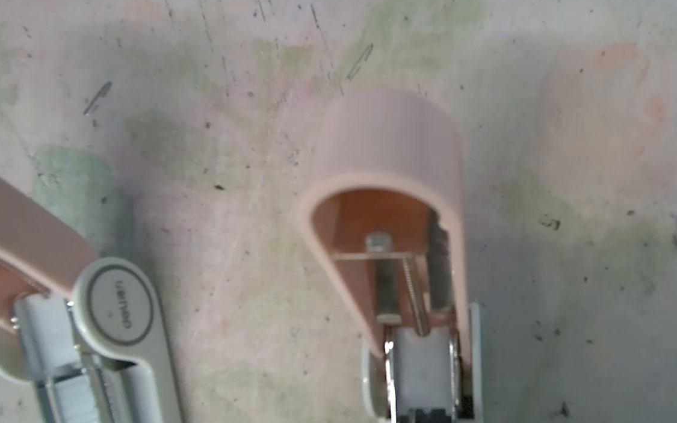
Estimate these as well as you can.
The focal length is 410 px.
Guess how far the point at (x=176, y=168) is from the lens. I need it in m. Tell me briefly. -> It's roughly 0.145 meters from the lens.
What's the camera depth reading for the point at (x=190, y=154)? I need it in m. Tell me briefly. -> It's about 0.144 meters away.
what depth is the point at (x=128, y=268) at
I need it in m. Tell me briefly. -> Estimated at 0.132 meters.
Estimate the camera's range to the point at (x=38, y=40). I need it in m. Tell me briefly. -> I'd estimate 0.167 meters.
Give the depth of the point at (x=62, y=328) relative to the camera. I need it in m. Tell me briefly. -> Depth: 0.125 meters.
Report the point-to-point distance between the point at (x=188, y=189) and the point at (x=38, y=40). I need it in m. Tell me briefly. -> approx 0.072 meters
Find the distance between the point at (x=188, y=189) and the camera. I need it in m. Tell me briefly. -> I'd estimate 0.142 meters.
